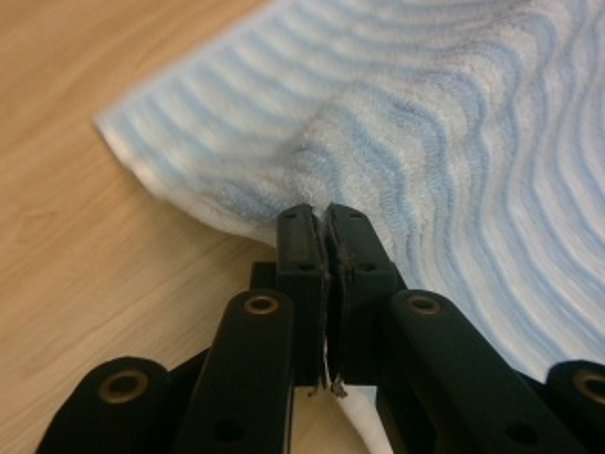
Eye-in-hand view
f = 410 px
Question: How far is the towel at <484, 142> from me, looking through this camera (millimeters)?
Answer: 186 millimeters

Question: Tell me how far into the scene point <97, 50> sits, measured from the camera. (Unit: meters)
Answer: 0.240 meters

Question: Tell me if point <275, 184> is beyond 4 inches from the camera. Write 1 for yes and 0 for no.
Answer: 1

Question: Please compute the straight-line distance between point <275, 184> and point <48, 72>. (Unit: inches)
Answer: 6.7 inches

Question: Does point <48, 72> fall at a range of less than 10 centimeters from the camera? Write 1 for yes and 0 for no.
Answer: 0

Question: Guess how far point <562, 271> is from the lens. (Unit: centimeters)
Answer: 19.6 centimeters

